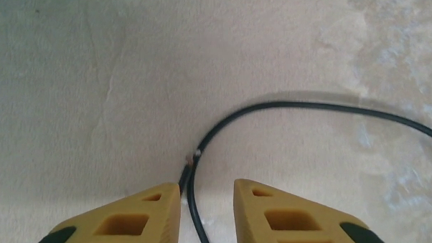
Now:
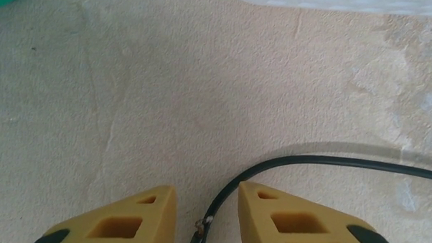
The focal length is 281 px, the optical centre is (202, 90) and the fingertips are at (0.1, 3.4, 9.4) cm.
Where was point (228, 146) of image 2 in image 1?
[213, 95]
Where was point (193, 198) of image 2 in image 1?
[183, 139]
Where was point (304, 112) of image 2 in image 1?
[278, 65]
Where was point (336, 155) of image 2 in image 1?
[306, 101]
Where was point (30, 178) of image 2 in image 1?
[39, 125]
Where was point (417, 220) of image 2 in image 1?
[371, 154]
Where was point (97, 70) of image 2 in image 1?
[96, 30]
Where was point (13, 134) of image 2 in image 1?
[22, 87]
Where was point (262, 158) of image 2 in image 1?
[242, 105]
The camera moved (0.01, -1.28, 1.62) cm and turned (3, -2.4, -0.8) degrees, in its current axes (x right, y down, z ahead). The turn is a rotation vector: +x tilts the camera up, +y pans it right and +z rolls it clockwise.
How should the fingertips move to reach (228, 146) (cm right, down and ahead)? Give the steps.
Match in image 1: (213, 95)
Lens distortion: small
Without the rotation = (213, 95) rotated by (-3, 2.4, 0.8) degrees = (225, 110)
Shift in y = 110 - 146 = -36 px
Pixels from centre = 110 - 90 = 20 px
Depth = (focal length · move down - pixels from centre · move ahead) / shift = (281 · (-1.28) - 20 · 1.62) / (-36) = (-359.68 - 32.4) / (-36) = -392.08 / (-36) = 10.9 cm
Right of the camera = (x - centre x) · depth / focal length = (228 - 202) · 10.9 / 281 = 1.0 cm
Down from the camera = (y - centre y) · depth / focal length = (146 - 90) · 10.9 / 281 = 2.2 cm
From the fingertips = (right, down, depth) - fingertips = (1.0, 2.2, 10.9) - (0.1, 3.4, 9.4) = (0.9, -1.2, 1.5) cm
Between the fingers? no
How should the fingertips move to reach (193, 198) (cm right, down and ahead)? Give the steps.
Match in image 1: (183, 139)
Lens distortion: small
Without the rotation = (183, 139) rotated by (-3, 2.4, 0.8) degrees = (194, 154)
Shift in y = 154 - 198 = -44 px
Pixels from centre = 154 - 90 = 64 px
Depth = (focal length · move down - pixels from centre · move ahead) / shift = (281 · (-1.28) - 64 · 1.62) / (-44) = (-359.68 - 103.68) / (-44) = -463.36 / (-44) = 10.5 cm
Right of the camera = (x - centre x) · depth / focal length = (193 - 202) · 10.5 / 281 = -0.3 cm
Down from the camera = (y - centre y) · depth / focal length = (198 - 90) · 10.5 / 281 = 4.0 cm
From the fingertips = (right, down, depth) - fingertips = (-0.3, 4.0, 10.5) - (0.1, 3.4, 9.4) = (-0.4, 0.6, 1.1) cm
Between the fingers? maybe
